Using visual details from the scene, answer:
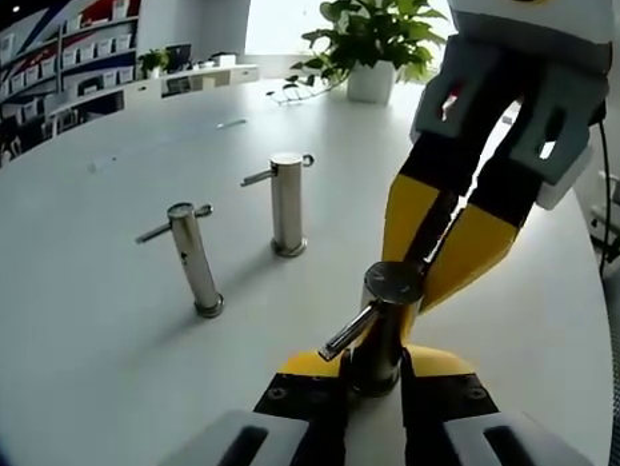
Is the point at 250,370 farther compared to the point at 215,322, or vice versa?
the point at 215,322

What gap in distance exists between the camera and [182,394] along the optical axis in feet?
0.359

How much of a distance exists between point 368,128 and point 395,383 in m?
0.455

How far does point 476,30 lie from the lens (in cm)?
8.8

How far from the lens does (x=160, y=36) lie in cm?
377.5

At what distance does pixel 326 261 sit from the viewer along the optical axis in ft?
0.623

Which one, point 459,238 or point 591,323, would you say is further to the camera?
point 591,323

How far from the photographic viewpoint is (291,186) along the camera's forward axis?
6.49 inches

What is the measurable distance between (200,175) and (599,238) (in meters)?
2.514

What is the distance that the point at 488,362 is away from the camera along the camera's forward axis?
11.9 cm

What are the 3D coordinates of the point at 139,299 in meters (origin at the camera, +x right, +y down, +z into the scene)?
(-0.111, 0.042, 0.154)

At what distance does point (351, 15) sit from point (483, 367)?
33.50 inches

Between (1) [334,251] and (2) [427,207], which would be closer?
(2) [427,207]

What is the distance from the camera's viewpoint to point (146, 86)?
2195 mm

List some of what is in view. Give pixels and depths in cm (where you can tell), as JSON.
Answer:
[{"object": "cotter pin", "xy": [346, 331]}, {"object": "potted plant", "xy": [372, 32], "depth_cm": 61.3}]

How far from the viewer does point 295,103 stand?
2.144 ft

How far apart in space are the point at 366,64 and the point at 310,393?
2.435 feet

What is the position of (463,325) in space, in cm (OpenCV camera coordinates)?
(8.7, 5.5, 14.2)
